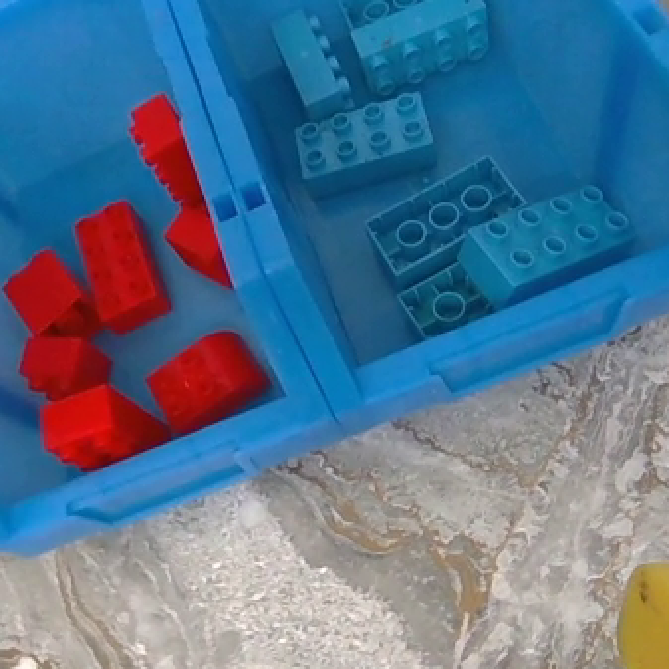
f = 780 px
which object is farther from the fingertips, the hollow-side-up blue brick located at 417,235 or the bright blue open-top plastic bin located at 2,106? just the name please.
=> bright blue open-top plastic bin
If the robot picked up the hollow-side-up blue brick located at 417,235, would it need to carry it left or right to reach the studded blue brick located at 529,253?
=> right
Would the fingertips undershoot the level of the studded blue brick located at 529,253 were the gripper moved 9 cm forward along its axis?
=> Yes
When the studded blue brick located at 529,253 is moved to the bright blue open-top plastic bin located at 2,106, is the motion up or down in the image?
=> up
